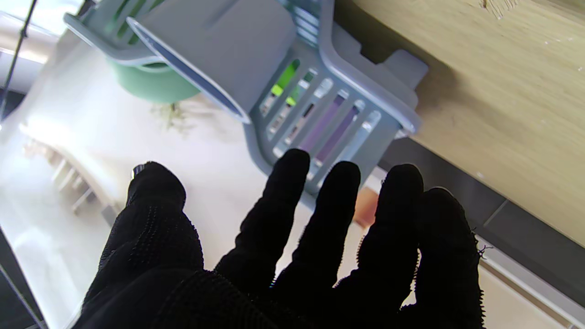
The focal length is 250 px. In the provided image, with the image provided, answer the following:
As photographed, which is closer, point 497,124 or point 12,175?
point 497,124

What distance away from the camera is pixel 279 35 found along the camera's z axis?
0.237 meters

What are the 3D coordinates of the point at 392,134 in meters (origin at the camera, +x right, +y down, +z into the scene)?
(0.115, -0.037, 0.266)

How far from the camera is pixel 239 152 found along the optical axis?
2.518 feet

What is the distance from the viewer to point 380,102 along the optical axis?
0.247m

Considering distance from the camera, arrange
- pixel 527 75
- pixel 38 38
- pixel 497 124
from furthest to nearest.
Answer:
1. pixel 38 38
2. pixel 497 124
3. pixel 527 75

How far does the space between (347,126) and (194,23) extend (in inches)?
6.92

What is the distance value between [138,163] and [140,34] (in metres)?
0.748

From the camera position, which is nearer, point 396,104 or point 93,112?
point 396,104

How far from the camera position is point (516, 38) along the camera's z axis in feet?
0.546

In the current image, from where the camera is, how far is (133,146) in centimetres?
90.0

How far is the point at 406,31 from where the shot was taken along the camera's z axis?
0.235 m

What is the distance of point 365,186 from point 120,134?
871mm

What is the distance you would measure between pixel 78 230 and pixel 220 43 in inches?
39.85

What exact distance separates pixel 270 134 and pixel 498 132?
0.269 metres

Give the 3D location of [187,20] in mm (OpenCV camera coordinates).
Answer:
(-85, -130, 218)

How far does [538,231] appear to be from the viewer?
483 mm

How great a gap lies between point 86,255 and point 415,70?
1.094m

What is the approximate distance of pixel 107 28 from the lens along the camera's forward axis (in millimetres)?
304

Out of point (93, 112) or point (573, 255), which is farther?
point (93, 112)

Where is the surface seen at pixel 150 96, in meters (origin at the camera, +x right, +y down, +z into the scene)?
(-0.170, -0.092, 0.316)

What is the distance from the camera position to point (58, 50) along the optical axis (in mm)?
985

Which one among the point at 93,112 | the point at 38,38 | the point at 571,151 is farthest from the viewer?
the point at 38,38
